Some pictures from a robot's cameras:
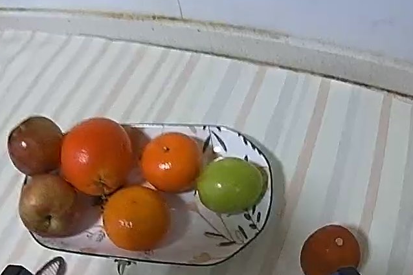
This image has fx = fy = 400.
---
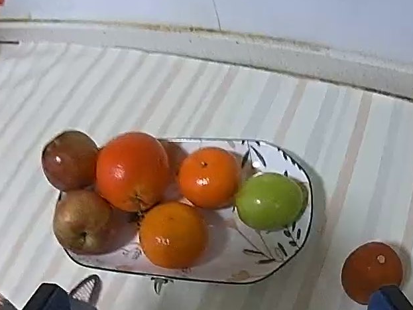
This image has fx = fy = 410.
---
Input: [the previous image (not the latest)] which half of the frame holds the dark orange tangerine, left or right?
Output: right
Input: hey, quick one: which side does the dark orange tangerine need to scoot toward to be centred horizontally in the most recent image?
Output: left
